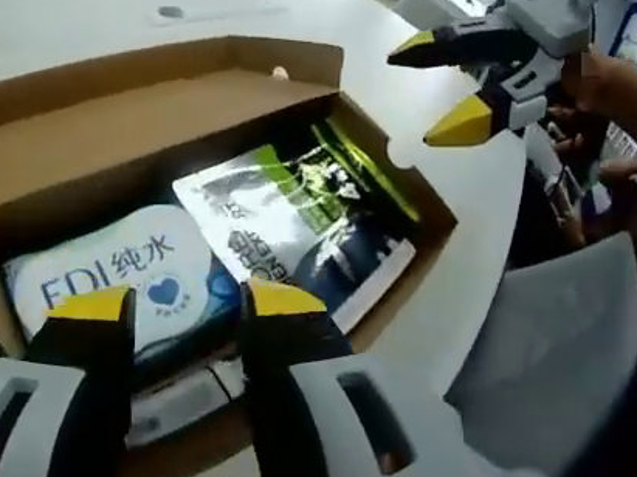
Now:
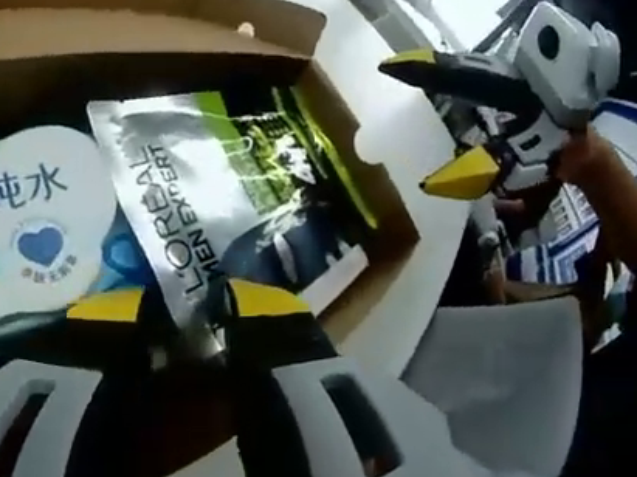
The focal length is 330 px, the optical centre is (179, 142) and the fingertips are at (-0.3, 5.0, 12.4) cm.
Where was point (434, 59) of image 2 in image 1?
[433, 37]
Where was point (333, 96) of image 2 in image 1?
[363, 118]
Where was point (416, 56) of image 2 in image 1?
[417, 40]
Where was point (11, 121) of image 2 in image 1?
[118, 208]
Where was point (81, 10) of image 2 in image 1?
[137, 90]
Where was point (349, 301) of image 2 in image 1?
[402, 287]
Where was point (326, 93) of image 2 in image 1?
[356, 117]
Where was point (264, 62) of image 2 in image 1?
[300, 108]
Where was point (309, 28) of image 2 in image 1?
[331, 64]
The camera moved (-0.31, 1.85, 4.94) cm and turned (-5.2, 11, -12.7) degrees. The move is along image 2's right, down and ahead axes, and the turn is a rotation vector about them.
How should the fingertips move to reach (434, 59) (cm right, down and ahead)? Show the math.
Same point in image 1: (433, 37)
Lens distortion: too large to triangulate
Depth by eye ≈ 18.7 cm
Right of the camera ≈ 19.2 cm
Down from the camera ≈ -6.2 cm
Offset = (right, down, depth) - fingertips = (19.2, -6.2, 18.7) - (-0.3, 5.0, 12.4) = (19.5, -11.2, 6.3) cm
Between the fingers? no
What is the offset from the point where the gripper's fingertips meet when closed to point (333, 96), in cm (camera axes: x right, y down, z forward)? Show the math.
Same point in image 1: (363, 118)
Lens distortion: too large to triangulate
Depth by eye ≈ 21.0 cm
Right of the camera ≈ 10.7 cm
Down from the camera ≈ -3.2 cm
Offset = (right, down, depth) - fingertips = (10.7, -3.2, 21.0) - (-0.3, 5.0, 12.4) = (11.0, -8.2, 8.6) cm
Between the fingers? no
